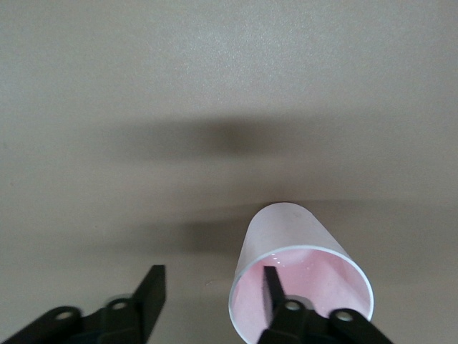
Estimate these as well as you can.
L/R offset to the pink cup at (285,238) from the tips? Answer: Right by 4.0 cm
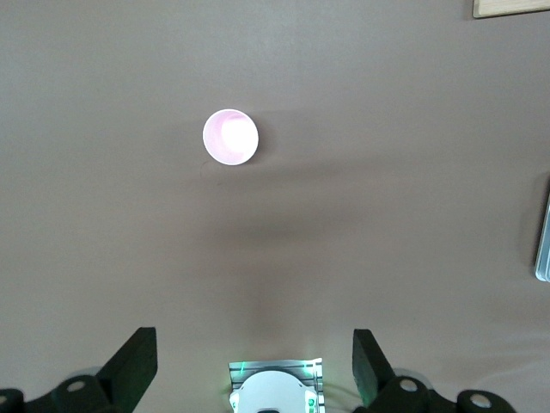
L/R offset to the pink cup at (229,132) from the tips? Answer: Left by 6.5 cm
